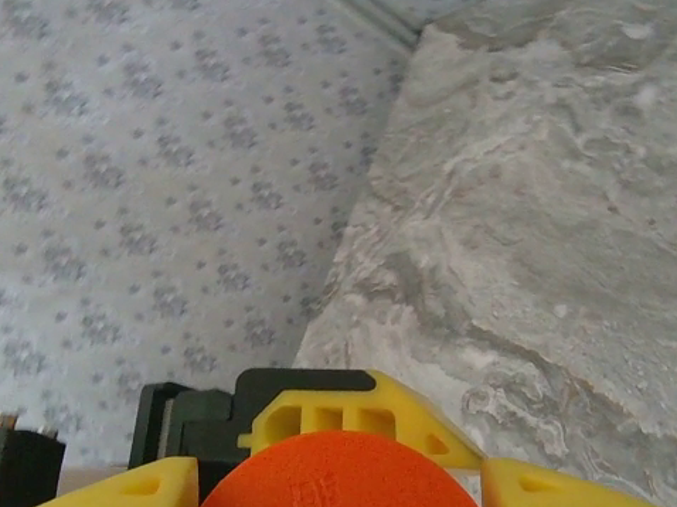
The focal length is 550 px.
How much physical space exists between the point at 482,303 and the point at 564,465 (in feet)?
0.504

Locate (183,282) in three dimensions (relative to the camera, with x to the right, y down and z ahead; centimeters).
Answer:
(-19.6, 3.7, 69.7)

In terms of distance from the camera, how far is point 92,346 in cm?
65.1

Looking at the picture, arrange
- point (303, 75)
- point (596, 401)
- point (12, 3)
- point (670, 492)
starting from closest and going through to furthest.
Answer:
point (670, 492), point (596, 401), point (12, 3), point (303, 75)

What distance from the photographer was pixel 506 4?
0.618 meters

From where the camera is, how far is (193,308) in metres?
0.706

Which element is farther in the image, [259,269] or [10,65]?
[259,269]

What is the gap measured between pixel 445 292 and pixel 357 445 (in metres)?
0.446

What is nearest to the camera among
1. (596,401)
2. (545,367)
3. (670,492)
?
(670,492)

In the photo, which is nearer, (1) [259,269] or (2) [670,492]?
(2) [670,492]

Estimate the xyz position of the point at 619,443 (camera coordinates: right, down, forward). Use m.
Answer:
(0.172, 0.117, 0.334)

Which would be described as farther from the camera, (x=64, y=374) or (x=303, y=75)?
(x=303, y=75)

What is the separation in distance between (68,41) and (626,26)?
1.837 ft

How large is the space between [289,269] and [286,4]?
0.348 m

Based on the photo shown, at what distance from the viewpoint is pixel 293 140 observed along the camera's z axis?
751 millimetres

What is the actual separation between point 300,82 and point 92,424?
0.510 m

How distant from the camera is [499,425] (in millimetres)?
411

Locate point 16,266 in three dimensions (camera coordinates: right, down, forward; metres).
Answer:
(-0.358, 0.015, 0.607)

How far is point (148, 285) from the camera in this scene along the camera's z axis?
67.7 cm

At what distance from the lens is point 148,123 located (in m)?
0.662

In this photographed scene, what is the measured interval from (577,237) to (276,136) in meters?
0.438

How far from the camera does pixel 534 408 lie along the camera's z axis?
391 mm

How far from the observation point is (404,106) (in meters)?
0.720
